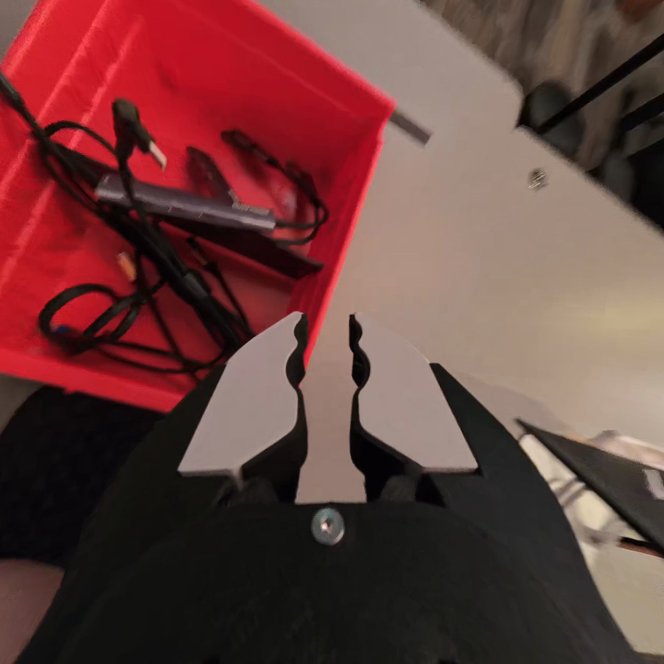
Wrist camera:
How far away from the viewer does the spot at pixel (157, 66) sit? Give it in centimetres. It's roughly 24.7 cm from the lens.
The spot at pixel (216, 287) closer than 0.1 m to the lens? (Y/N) N
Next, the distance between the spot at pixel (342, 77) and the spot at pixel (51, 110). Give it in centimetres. 19.9 cm
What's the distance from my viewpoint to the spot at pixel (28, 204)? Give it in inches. That's 7.3 in.
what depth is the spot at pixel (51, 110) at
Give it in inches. Somewhere near 7.0 in.
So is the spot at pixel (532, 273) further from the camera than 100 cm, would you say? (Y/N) N
